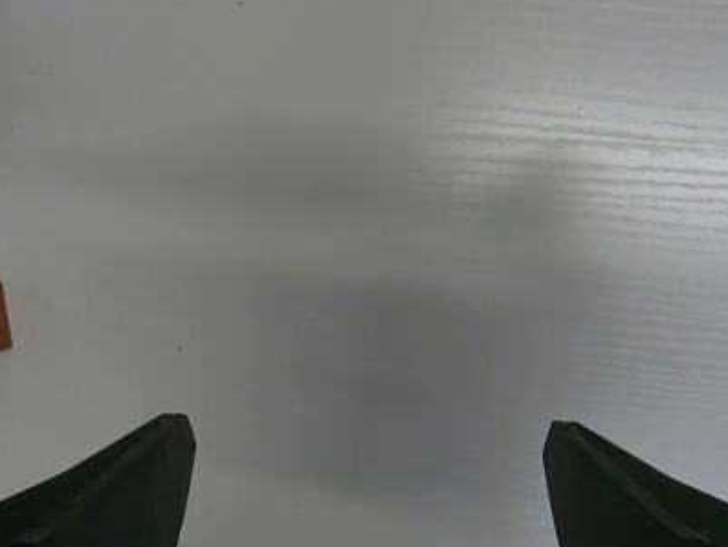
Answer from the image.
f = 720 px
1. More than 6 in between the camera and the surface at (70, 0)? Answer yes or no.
yes
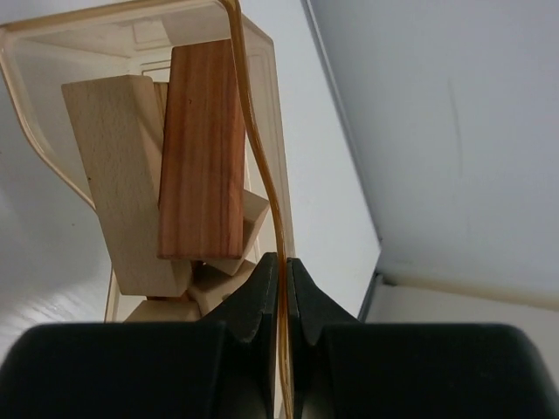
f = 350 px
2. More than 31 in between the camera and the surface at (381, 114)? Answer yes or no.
no
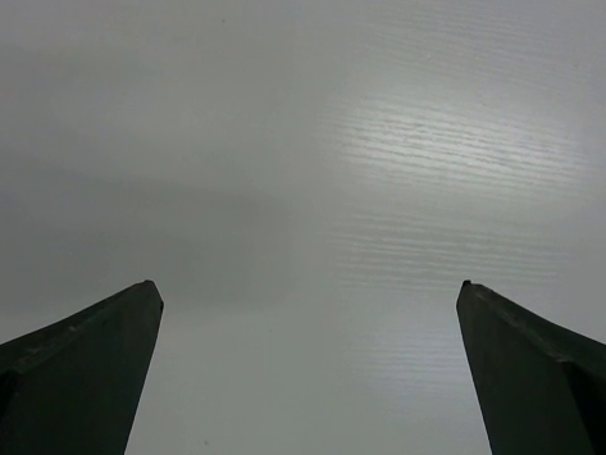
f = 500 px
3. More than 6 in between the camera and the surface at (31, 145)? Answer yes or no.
yes
